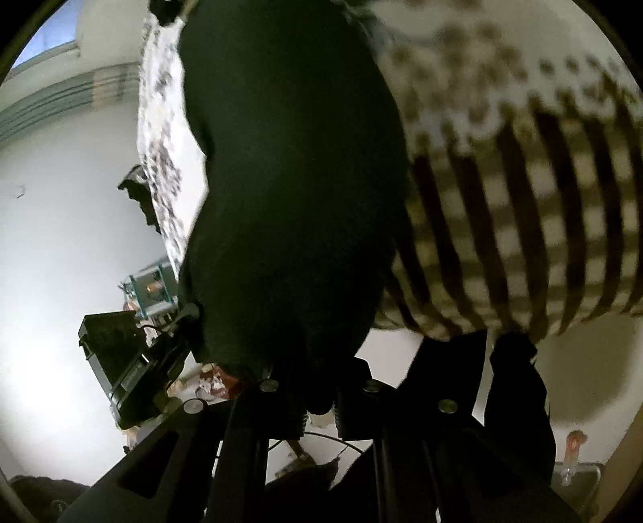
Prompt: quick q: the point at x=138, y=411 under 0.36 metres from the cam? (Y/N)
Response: Y

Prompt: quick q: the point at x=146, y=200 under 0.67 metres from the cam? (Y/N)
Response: N

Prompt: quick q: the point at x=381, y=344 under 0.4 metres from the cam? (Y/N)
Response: N

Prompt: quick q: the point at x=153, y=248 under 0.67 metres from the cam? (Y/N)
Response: N

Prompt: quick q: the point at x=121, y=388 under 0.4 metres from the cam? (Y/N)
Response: Y

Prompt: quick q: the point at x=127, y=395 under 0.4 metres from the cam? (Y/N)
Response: Y

